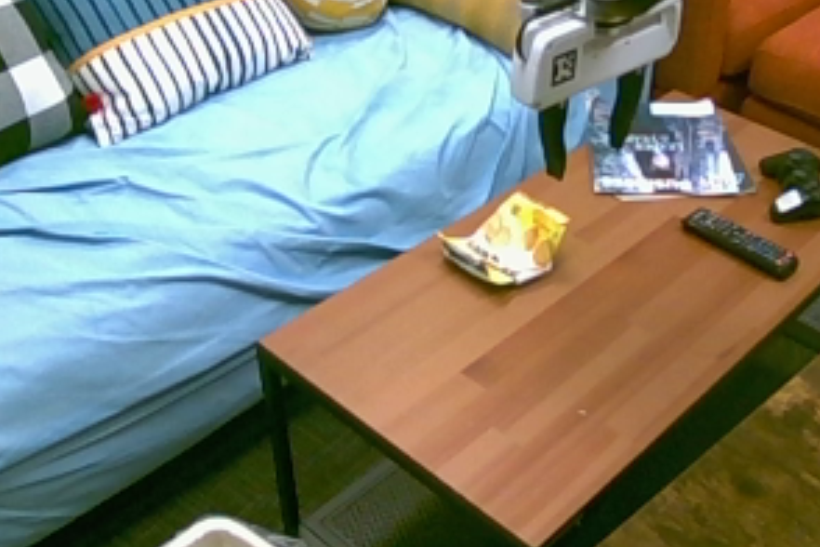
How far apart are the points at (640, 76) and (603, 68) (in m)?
0.072
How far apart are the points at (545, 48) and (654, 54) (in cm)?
16.1
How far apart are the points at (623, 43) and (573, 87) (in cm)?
7.1
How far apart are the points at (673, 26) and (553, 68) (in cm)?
16.3
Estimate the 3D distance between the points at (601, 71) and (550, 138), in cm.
8.1
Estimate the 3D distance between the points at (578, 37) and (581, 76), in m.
0.043
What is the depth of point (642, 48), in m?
1.080
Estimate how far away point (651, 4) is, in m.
0.854
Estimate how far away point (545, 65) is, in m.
0.993
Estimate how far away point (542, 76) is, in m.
0.998
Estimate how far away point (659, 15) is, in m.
1.079
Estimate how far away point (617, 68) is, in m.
1.067
